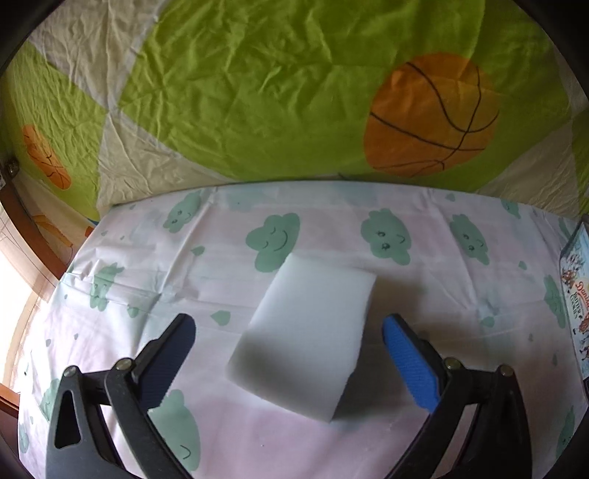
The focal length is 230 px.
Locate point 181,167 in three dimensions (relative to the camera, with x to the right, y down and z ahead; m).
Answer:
(-0.118, -0.093, 0.216)

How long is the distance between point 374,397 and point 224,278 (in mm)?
134

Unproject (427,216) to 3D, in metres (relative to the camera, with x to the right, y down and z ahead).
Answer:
(0.140, -0.036, 0.193)

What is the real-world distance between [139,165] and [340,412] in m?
0.302

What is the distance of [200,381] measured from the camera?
4.44 inches

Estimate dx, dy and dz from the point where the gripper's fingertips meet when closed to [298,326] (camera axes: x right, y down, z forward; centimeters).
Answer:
(0.5, 0.3, -2.2)

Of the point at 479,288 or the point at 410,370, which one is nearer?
the point at 410,370

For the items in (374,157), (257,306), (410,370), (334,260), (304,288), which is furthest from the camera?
(374,157)

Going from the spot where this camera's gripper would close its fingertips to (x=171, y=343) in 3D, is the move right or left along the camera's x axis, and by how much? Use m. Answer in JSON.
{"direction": "left", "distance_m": 0.050}

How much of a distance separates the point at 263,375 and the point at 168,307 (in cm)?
10.0

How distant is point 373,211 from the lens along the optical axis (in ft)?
0.669

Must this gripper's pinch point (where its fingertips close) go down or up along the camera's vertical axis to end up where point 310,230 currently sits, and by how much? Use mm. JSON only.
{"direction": "up", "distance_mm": 54}

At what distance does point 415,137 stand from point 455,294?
0.458 feet

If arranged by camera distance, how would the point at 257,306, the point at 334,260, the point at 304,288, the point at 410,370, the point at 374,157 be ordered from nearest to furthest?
the point at 410,370 < the point at 304,288 < the point at 257,306 < the point at 334,260 < the point at 374,157

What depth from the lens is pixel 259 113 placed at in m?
0.160

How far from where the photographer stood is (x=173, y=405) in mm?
101

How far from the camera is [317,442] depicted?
86mm

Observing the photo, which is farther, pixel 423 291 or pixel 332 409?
pixel 423 291

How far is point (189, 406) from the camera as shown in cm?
10.2

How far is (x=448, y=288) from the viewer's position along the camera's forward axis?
0.450 feet

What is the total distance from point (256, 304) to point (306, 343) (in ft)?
0.188

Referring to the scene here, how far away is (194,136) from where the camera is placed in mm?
180

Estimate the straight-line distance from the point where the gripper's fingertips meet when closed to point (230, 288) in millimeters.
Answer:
52

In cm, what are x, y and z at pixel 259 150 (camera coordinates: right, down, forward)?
(-2.6, -9.5, 19.4)

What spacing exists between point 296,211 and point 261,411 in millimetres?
171

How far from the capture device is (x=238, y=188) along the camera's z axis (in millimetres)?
244

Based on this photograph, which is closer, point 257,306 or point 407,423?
point 407,423
